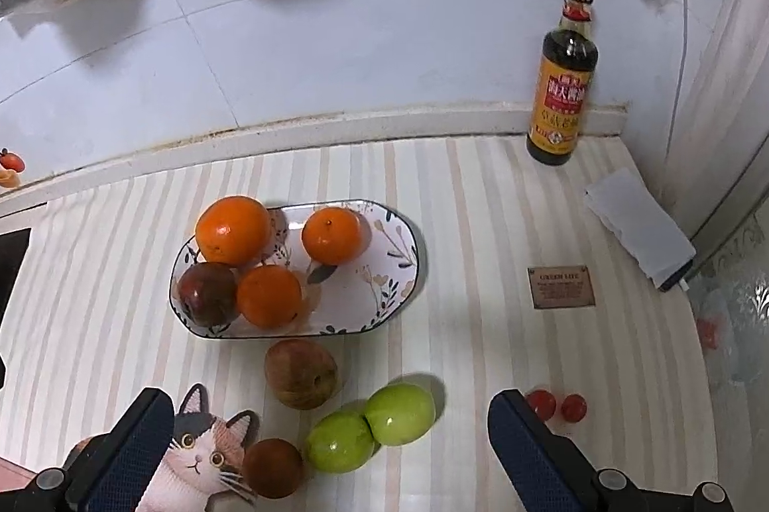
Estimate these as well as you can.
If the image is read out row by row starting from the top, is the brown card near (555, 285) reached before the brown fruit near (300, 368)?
yes
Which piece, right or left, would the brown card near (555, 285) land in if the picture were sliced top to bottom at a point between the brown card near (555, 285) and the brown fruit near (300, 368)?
right
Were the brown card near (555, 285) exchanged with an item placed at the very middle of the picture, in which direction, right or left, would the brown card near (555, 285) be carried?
left
